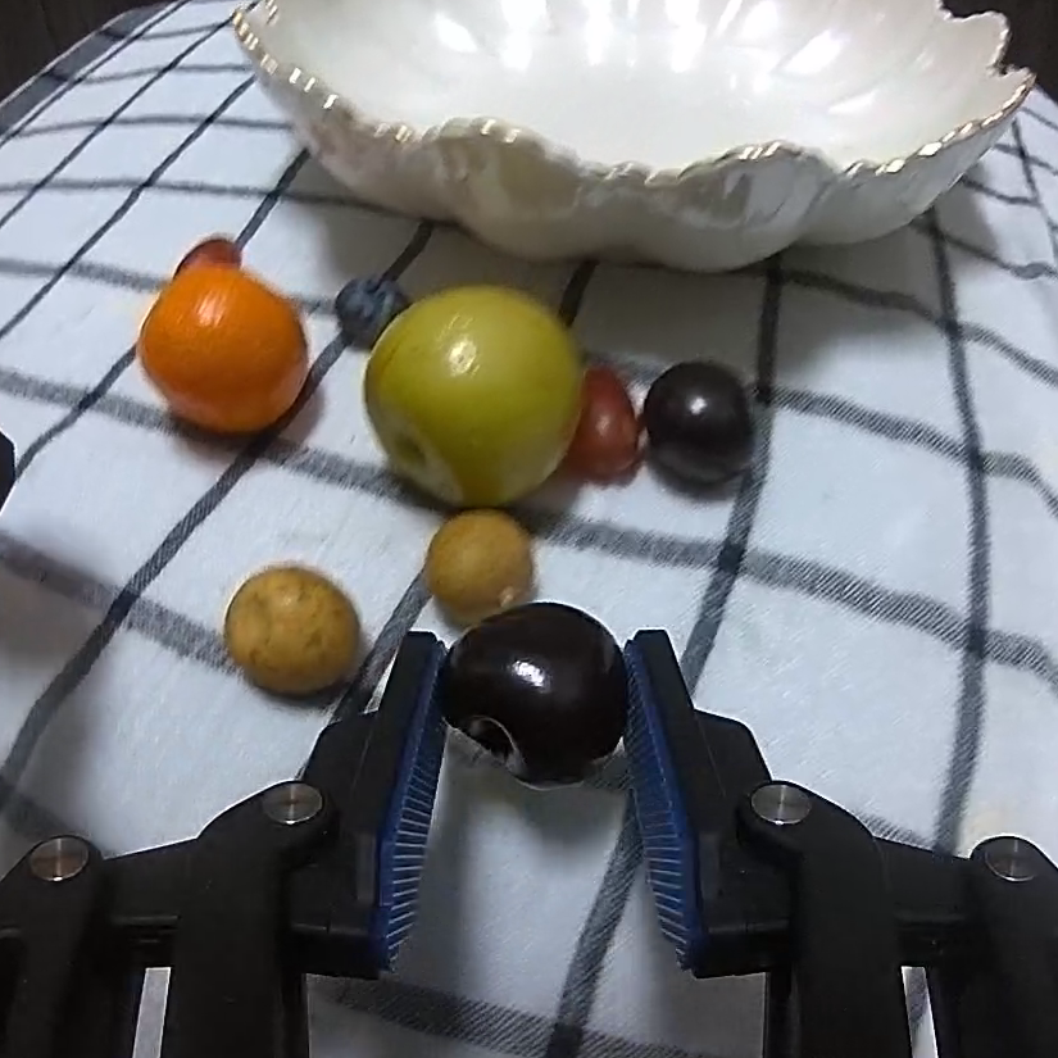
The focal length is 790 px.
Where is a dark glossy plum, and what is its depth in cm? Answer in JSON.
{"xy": [536, 694], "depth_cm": 10.0}
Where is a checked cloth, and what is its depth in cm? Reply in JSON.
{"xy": [972, 457], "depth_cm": 18.5}
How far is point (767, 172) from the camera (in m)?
0.159
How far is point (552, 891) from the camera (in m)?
0.125
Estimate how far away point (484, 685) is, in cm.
10.3
